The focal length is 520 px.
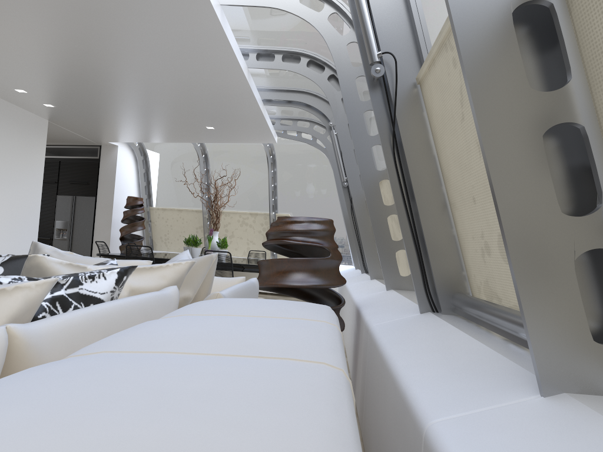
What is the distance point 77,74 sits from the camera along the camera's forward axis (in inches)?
245

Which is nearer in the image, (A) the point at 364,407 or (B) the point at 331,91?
(A) the point at 364,407

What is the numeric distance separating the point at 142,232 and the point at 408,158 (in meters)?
10.2

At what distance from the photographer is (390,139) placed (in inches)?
109

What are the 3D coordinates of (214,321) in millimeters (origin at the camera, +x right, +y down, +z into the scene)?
(-180, 197, 1084)

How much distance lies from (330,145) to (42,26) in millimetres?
5077

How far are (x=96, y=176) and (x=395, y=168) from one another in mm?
9634

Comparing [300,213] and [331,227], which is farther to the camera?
[300,213]

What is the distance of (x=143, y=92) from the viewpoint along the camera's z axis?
6.82 metres

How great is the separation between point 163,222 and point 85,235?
1712 mm

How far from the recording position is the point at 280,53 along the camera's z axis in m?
5.95

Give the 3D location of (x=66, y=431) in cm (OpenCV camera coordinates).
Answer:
(-19, 17, 43)

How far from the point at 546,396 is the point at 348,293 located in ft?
13.7

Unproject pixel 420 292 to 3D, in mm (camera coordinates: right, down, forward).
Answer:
(618, 348, 2718)

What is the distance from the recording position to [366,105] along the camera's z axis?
433cm

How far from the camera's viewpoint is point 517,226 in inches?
47.0

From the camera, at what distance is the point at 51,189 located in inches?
449

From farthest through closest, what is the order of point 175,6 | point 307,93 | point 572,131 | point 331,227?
point 307,93, point 175,6, point 331,227, point 572,131

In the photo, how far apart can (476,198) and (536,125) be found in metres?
0.98

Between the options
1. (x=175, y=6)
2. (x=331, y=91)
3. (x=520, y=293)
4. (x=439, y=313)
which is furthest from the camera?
(x=331, y=91)

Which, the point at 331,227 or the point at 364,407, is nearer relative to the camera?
the point at 364,407

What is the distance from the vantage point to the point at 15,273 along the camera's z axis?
2.26 m

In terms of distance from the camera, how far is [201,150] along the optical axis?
442 inches
